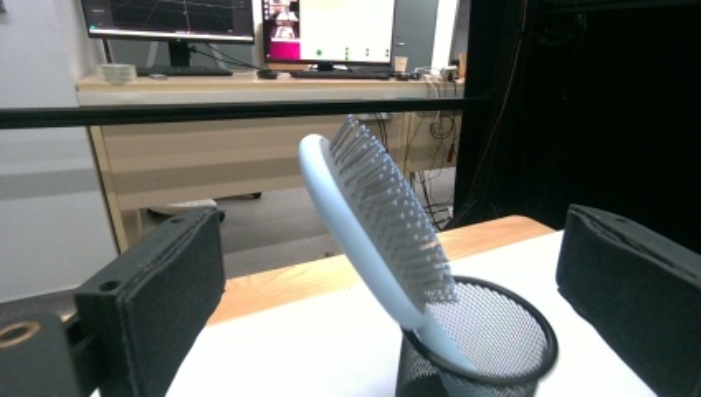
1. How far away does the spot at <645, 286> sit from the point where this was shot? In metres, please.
The depth is 0.070 metres.
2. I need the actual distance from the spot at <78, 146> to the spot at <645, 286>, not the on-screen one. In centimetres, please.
Around 134.2 centimetres, point to point.
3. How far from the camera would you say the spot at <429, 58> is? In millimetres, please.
That's 5009 millimetres.
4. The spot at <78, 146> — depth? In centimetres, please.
Looks like 107.0 centimetres.
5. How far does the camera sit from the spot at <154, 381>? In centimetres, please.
I'd estimate 6.4 centimetres.
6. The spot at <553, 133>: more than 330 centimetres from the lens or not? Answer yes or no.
No.
